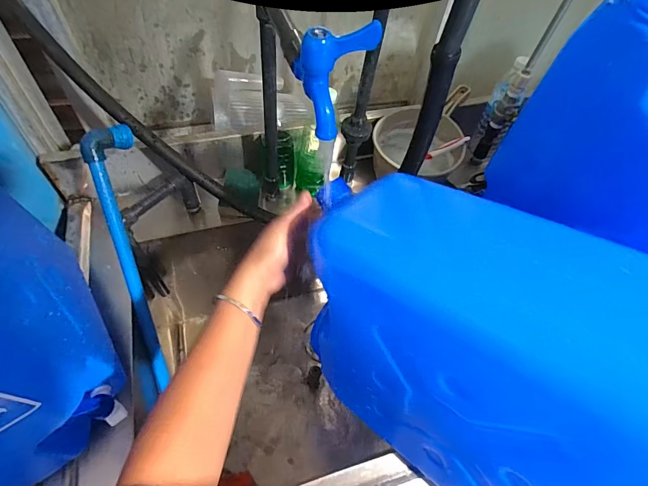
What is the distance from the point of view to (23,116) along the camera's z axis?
1.988ft

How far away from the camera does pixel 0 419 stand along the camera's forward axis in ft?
1.020

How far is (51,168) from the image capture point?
623 millimetres

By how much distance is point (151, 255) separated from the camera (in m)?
0.672

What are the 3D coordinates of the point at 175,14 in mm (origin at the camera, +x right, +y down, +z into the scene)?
(-251, -386, 630)

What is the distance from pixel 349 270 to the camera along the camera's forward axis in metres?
0.354

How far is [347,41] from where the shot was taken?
310 millimetres

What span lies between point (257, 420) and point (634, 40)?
2.849 ft

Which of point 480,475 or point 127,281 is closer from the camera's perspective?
point 480,475

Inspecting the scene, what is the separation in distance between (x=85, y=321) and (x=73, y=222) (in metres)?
0.287

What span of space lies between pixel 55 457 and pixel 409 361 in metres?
0.410

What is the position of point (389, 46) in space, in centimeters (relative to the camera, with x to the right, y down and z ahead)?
(13.8, -41.1, 77.8)

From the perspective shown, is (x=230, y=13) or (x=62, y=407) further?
(x=230, y=13)

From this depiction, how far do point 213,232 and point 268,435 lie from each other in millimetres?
509

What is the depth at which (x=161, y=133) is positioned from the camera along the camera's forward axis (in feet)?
2.593

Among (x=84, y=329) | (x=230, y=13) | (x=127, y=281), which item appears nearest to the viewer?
(x=84, y=329)

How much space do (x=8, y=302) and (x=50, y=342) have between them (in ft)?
0.183

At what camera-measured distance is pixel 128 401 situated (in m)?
0.546

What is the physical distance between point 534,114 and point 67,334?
24.17 inches

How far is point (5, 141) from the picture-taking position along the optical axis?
23.14 inches

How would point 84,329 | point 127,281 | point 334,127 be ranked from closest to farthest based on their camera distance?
1. point 334,127
2. point 84,329
3. point 127,281

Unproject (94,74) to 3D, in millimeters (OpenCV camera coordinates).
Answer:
(-402, -297, 655)
